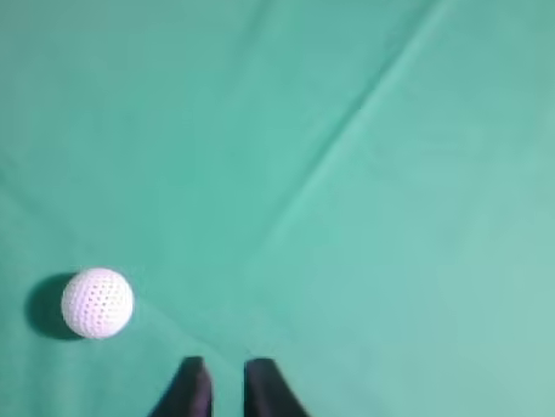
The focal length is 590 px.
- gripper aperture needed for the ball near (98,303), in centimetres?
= 4.1
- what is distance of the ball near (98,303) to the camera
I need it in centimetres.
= 31.8
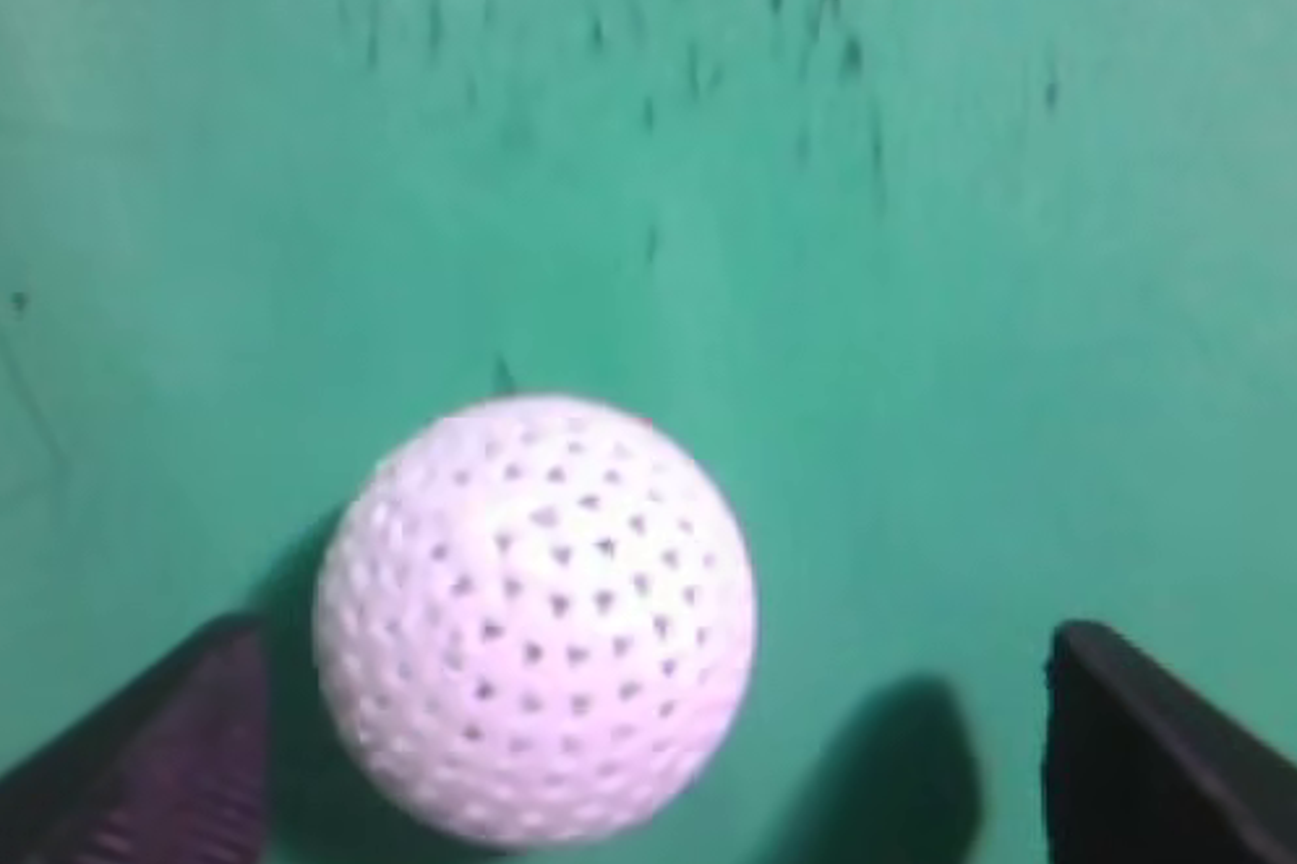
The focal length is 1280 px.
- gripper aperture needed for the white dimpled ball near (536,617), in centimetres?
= 4.0
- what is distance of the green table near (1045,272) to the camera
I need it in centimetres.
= 13.8
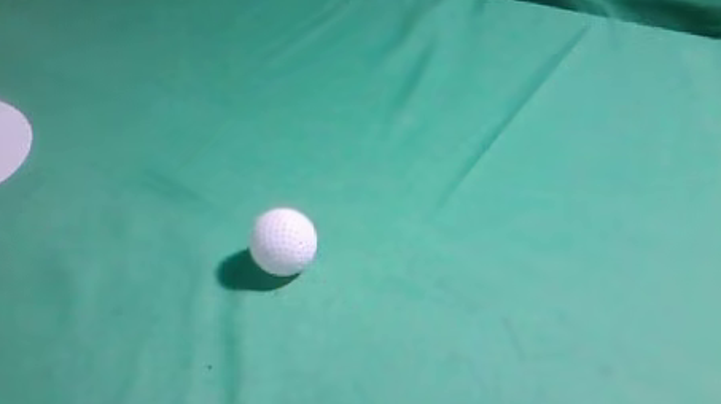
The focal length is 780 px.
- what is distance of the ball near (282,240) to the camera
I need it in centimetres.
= 44.0
